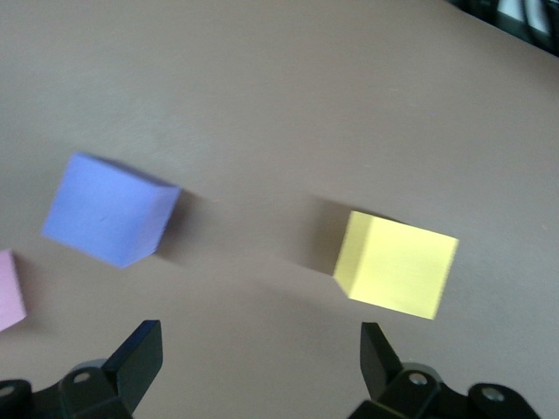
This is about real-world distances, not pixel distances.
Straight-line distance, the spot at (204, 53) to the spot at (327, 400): 0.319 m.
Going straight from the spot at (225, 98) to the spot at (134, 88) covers 0.074 m.
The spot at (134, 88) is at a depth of 0.276 m.
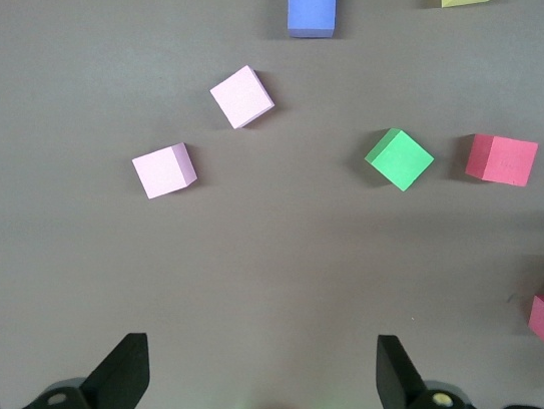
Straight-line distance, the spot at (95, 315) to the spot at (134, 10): 0.500 m.
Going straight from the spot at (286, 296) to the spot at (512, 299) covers 0.375 m.
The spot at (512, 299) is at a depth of 0.621 m.
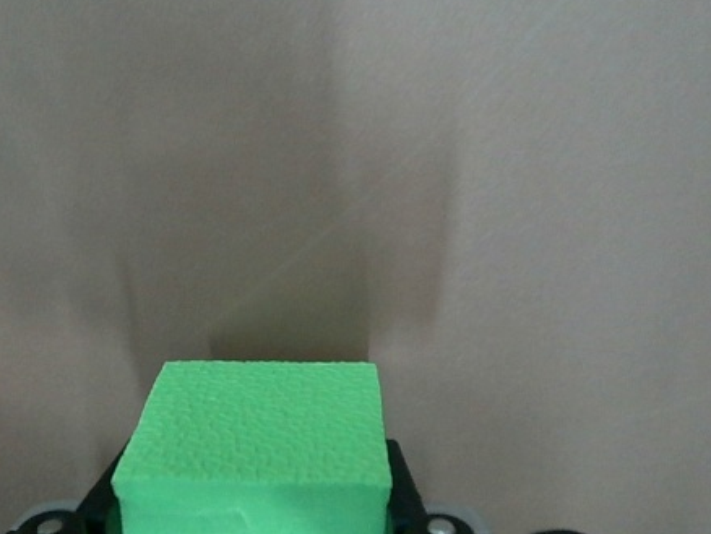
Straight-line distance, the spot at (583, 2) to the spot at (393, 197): 0.068 m.
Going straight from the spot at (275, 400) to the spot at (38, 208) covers 0.088 m.
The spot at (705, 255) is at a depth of 0.182 m.
